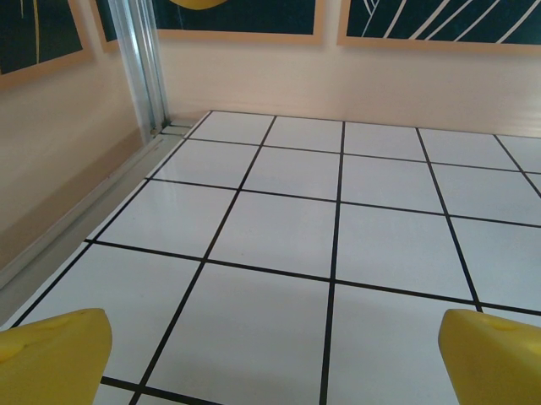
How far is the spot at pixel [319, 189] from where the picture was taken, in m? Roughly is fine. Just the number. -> 0.34
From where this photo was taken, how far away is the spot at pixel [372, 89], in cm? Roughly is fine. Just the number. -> 45
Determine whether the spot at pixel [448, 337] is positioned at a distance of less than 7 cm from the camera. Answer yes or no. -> No
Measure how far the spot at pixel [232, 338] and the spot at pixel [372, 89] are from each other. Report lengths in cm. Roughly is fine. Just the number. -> 37
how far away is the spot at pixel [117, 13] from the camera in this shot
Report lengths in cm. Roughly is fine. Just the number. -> 42
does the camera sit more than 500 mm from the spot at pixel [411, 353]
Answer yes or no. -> No
